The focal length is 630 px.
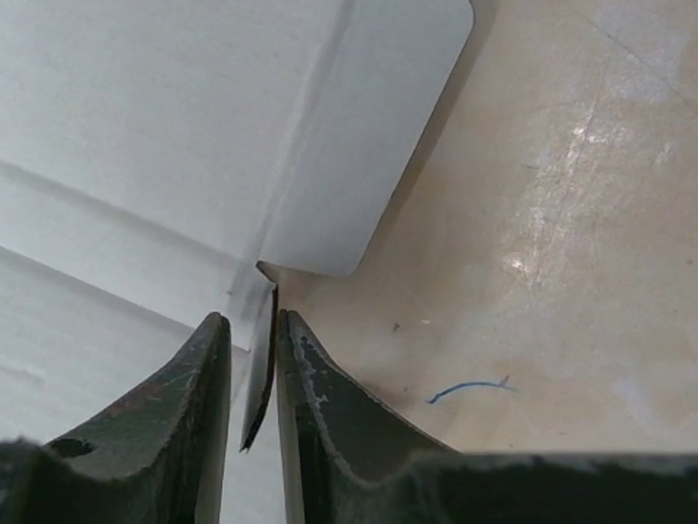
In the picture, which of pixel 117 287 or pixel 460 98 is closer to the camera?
pixel 460 98

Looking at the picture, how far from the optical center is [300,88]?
0.127 meters

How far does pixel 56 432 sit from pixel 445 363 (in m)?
0.113

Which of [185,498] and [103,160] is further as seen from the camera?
[103,160]

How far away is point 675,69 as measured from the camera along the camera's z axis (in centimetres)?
11.9

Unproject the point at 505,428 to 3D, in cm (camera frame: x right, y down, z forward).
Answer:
(3.8, 4.0, 16.2)

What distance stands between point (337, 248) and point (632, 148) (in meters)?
0.062

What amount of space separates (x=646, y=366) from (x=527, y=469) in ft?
0.415

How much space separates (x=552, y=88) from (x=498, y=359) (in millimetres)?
63

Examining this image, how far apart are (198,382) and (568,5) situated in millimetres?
91

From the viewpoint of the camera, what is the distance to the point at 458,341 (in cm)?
15.2

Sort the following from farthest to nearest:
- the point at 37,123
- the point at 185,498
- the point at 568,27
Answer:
1. the point at 37,123
2. the point at 568,27
3. the point at 185,498

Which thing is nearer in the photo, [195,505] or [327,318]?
[195,505]

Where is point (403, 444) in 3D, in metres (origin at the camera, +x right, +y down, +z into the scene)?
(0.006, 0.021, 0.077)

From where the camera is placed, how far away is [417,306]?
0.491 ft

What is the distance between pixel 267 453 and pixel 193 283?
5.3cm

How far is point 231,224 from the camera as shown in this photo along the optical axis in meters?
0.144

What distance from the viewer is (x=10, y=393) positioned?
0.173 m

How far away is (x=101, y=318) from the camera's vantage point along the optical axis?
160 millimetres

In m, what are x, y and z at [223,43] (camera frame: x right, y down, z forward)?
(-0.026, -0.044, 0.124)

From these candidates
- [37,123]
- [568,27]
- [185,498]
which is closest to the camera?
[185,498]

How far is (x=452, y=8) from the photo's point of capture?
0.118 meters

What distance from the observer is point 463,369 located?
15.6 centimetres
